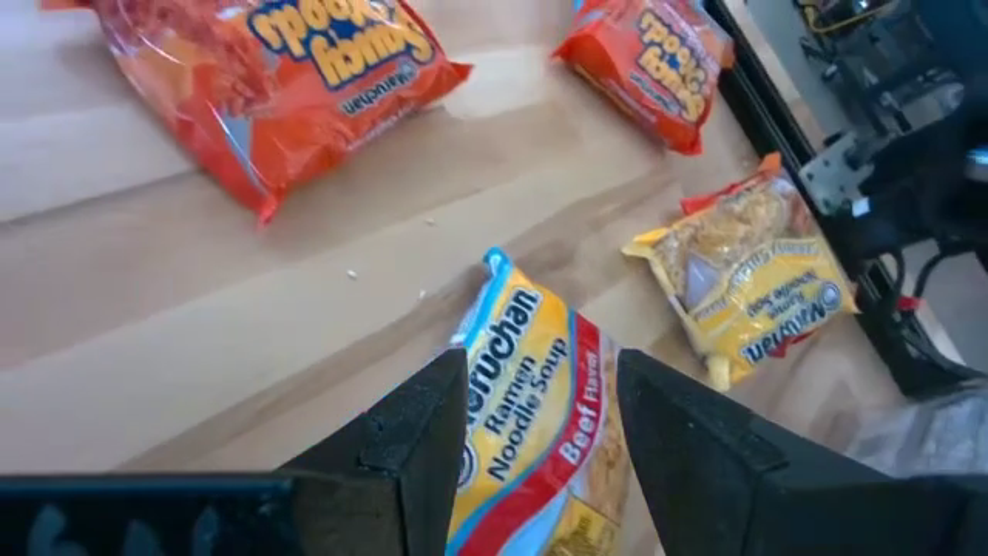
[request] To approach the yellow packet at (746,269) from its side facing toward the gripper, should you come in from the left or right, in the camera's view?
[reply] left
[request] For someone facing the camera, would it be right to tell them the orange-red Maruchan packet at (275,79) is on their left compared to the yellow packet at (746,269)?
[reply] no
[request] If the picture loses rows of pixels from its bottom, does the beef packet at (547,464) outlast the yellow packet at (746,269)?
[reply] no
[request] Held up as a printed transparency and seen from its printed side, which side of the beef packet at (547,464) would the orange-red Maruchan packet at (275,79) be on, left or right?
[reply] left
